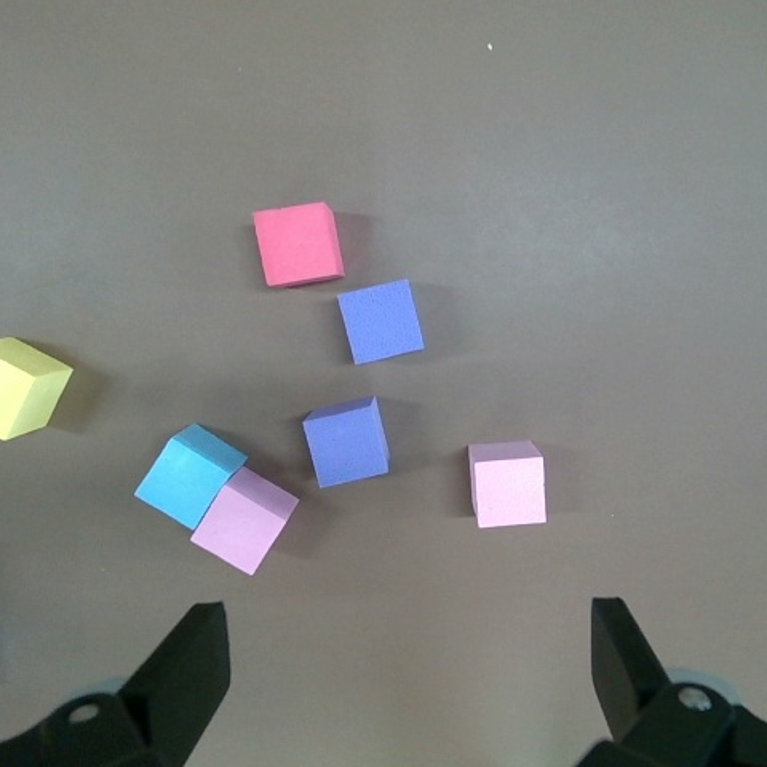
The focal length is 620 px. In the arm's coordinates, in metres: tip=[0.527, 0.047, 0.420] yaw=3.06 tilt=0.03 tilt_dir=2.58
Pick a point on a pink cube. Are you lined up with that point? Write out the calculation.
Pink cube: at (505, 470)
Spot straight below the gripper: (422, 390)
Error right in the picture ≈ 0.071 m
Error up in the picture ≈ -0.063 m
Picture right, in the arm's axes = (cos(yaw), sin(yaw)) = (cos(3.06), sin(3.06)) = (-0.997, 0.082)
Picture up, in the arm's axes = (-sin(yaw), cos(yaw)) = (-0.082, -0.997)
Move = error right × picture right + error up × picture up = 0.071 × (-0.997, 0.082) + (-0.063) × (-0.082, -0.997) = (-0.066, 0.069) m
Target = tip + move = (0.527, 0.047) + (-0.066, 0.069) = (0.461, 0.116) m
Length of the move = √((-0.066)² + 0.069²) = 0.095 m
Lined up (within 0.02 m)? 0.095 ≥ 0.02, so no
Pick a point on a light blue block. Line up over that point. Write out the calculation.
Light blue block: at (197, 462)
Spot straight below the gripper: (422, 390)
Error right in the picture ≈ -0.193 m
Error up in the picture ≈ -0.052 m
Picture right, in the arm's axes = (cos(yaw), sin(yaw)) = (cos(3.06), sin(3.06)) = (-0.997, 0.082)
Picture up, in the arm's axes = (-sin(yaw), cos(yaw)) = (-0.082, -0.997)
Move = error right × picture right + error up × picture up = -0.193 × (-0.997, 0.082) + (-0.052) × (-0.082, -0.997) = (0.197, 0.036) m
Target = tip + move = (0.527, 0.047) + (0.197, 0.036) = (0.724, 0.083) m
Length of the move = √(0.197² + 0.036²) = 0.200 m
Lined up before the move (within 0.02 m)? 0.200 ≥ 0.02, so no
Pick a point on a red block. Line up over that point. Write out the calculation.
Red block: at (296, 235)
Spot straight below the gripper: (422, 390)
Error right in the picture ≈ -0.101 m
Error up in the picture ≈ 0.137 m
Picture right, in the arm's axes = (cos(yaw), sin(yaw)) = (cos(3.06), sin(3.06)) = (-0.997, 0.082)
Picture up, in the arm's axes = (-sin(yaw), cos(yaw)) = (-0.082, -0.997)
Move = error right × picture right + error up × picture up = -0.101 × (-0.997, 0.082) + 0.137 × (-0.082, -0.997) = (0.089, -0.145) m
Target = tip + move = (0.527, 0.047) + (0.089, -0.145) = (0.616, -0.098) m
Length of the move = √(0.089² + (-0.145)²) = 0.170 m
Lined up before the move (within 0.02 m)? 0.170 ≥ 0.02, so no
